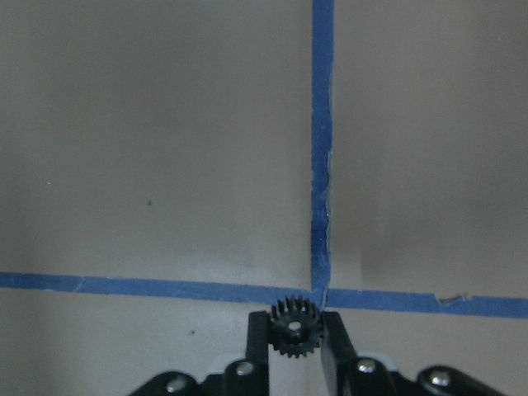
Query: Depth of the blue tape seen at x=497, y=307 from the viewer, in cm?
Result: 17.9 cm
